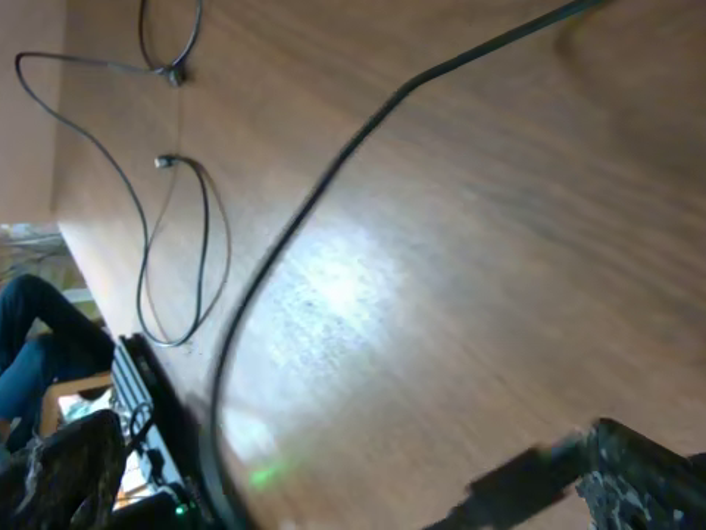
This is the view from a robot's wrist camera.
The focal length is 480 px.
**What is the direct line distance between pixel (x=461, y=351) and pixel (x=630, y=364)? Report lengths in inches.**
2.8 in

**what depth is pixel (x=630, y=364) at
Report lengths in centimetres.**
16.8 cm

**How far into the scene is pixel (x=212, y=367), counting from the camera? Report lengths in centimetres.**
39.0 cm

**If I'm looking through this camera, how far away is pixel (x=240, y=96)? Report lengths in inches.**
13.2 in

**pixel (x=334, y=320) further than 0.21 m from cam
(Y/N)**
Y

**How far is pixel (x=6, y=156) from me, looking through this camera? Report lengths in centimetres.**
64.5 cm

